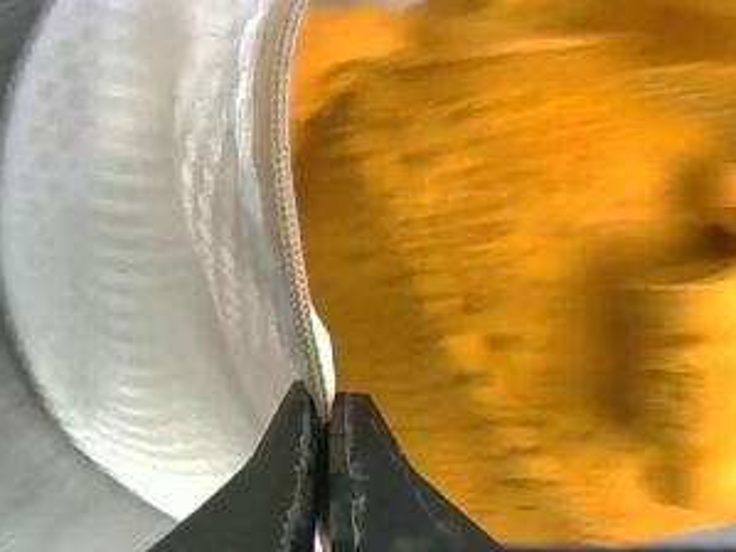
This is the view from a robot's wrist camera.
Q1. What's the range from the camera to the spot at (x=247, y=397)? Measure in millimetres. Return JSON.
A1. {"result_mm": 165}

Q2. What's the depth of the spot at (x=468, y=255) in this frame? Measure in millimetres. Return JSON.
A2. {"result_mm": 148}

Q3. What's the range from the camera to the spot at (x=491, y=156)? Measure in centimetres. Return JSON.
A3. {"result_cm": 14.6}

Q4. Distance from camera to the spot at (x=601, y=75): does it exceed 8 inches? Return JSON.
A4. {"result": false}

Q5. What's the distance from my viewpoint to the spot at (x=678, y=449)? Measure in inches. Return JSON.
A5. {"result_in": 5.5}

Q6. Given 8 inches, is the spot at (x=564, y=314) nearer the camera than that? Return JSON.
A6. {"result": true}

